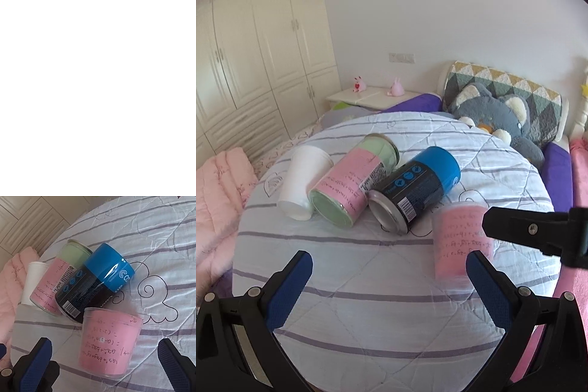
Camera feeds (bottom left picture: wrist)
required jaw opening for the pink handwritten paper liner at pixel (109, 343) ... 57 mm
